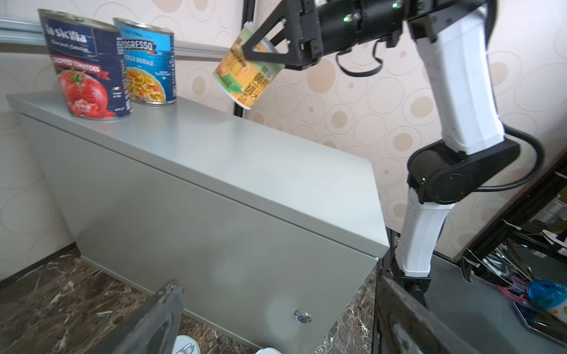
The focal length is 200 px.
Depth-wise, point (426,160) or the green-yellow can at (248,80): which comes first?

the green-yellow can at (248,80)

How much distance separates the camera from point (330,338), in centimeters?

44.1 centimeters

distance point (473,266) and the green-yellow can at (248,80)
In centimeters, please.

91.1 centimeters

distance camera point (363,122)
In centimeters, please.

70.3 centimeters

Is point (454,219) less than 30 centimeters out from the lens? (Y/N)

N

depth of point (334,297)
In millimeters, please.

258 millimeters

